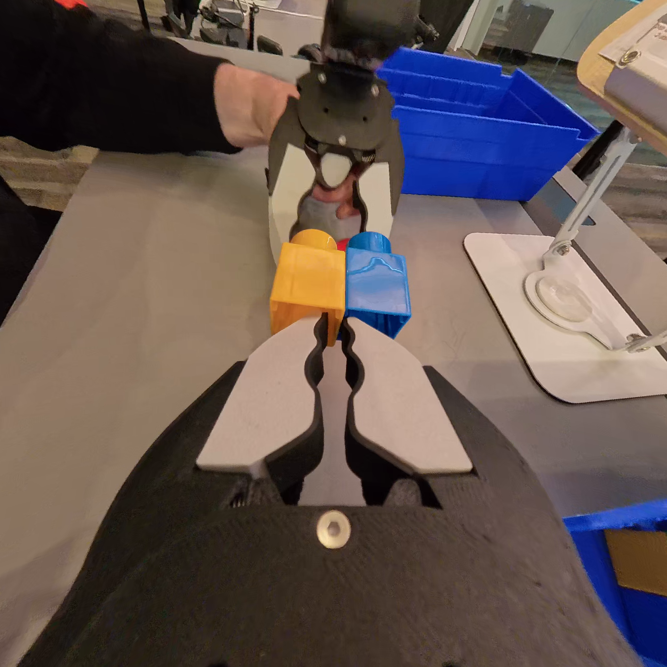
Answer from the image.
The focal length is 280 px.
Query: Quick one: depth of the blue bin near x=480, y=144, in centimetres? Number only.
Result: 33.8
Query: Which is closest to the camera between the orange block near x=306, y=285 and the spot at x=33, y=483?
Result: orange block near x=306, y=285
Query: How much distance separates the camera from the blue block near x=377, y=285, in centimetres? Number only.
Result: 13.1
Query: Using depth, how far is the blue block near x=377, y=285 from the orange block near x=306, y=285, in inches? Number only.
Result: 1.3
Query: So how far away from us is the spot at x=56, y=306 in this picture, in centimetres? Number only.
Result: 22.2
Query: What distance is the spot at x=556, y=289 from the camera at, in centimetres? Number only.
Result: 31.4
